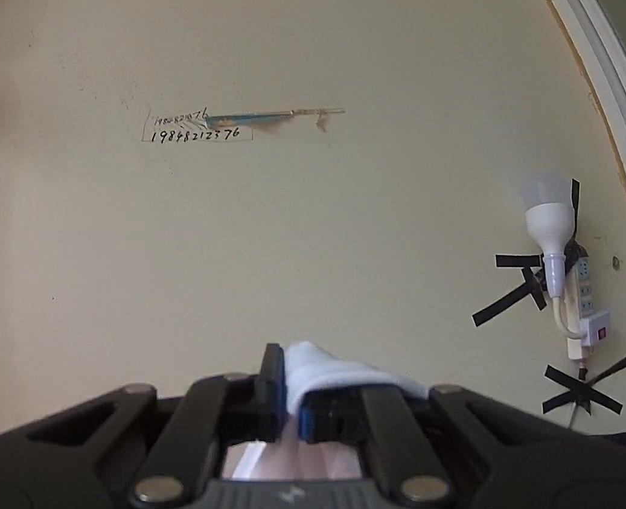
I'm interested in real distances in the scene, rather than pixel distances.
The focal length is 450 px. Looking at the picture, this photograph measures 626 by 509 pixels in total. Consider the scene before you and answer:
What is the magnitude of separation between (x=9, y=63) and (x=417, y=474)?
777 millimetres

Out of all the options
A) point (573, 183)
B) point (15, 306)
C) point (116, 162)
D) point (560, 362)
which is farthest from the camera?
point (573, 183)

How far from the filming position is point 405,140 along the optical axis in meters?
0.65

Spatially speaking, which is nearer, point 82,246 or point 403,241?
point 82,246

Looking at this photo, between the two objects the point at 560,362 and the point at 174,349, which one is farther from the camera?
the point at 560,362

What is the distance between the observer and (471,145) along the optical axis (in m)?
0.67

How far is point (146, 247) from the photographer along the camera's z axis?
0.55 metres

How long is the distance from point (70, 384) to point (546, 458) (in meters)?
0.56

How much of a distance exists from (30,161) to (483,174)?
681 millimetres

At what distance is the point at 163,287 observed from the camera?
0.54 metres

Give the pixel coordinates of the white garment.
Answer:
[328,374]

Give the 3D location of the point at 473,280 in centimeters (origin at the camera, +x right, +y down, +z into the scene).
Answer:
(23.5, 3.8, 62.7)

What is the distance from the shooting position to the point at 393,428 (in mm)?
79

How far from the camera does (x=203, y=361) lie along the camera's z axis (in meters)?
0.53

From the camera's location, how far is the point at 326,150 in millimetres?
621

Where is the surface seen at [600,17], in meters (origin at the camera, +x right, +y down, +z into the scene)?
(0.641, -0.512, 0.733)

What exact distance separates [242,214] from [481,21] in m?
0.60

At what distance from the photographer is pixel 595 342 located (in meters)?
0.58
